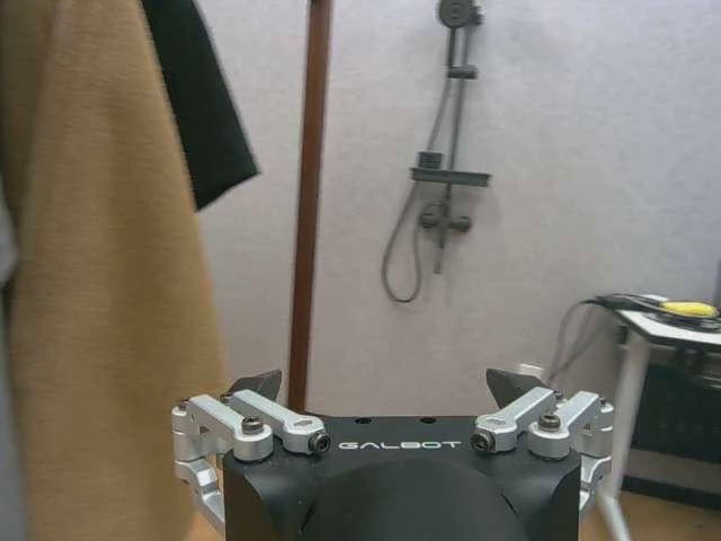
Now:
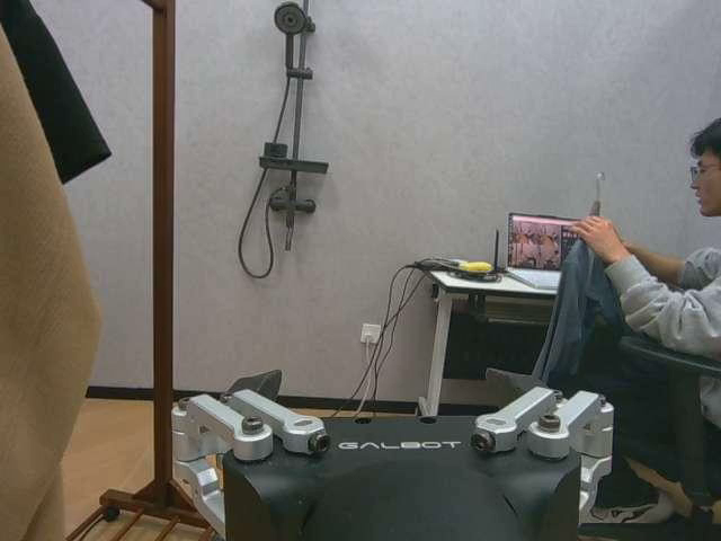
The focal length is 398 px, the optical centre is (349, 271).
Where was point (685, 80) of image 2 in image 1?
out of view
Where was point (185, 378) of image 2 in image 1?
[318, 403]
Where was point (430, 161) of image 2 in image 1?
[622, 170]
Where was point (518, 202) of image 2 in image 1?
out of view
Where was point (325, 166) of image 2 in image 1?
[485, 177]
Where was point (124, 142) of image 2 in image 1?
[276, 156]
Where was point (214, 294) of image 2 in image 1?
[354, 316]
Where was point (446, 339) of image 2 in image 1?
[640, 396]
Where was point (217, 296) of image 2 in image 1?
[357, 319]
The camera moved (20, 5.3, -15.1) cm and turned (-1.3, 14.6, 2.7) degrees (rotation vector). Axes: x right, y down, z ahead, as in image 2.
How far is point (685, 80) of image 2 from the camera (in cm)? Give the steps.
Same point in image 1: out of view, so can't triangulate
Estimated depth ≈ 169.0 cm
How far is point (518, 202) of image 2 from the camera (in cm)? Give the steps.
Same point in image 1: out of view, so can't triangulate
Estimated depth ≈ 171.2 cm
